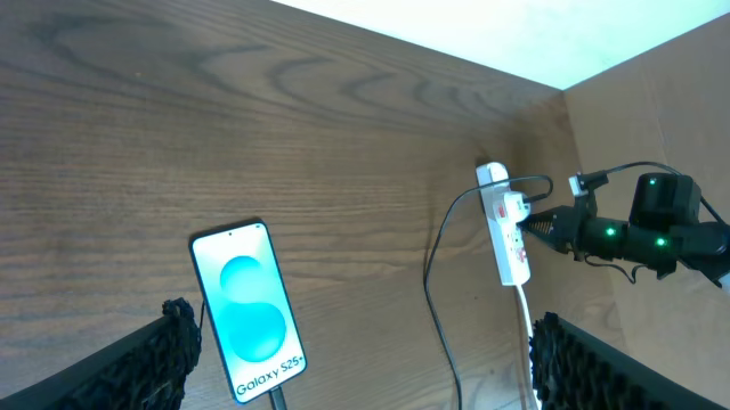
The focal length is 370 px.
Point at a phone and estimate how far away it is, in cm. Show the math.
Position in the image: (232, 249)
Edge pixels: (224, 226), (272, 387)
Size in the image = √((272 − 224)² + (387 − 226)²) = 168 px
Real size ≈ 15.9 cm
Depth = focal length × real size ÷ size in the image = 370 × 15.9 ÷ 168 = 35.0 cm
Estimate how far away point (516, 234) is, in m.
0.616
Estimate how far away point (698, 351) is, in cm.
74.7
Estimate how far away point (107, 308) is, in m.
0.292
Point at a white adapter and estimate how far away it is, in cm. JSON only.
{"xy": [503, 201], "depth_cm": 57.7}
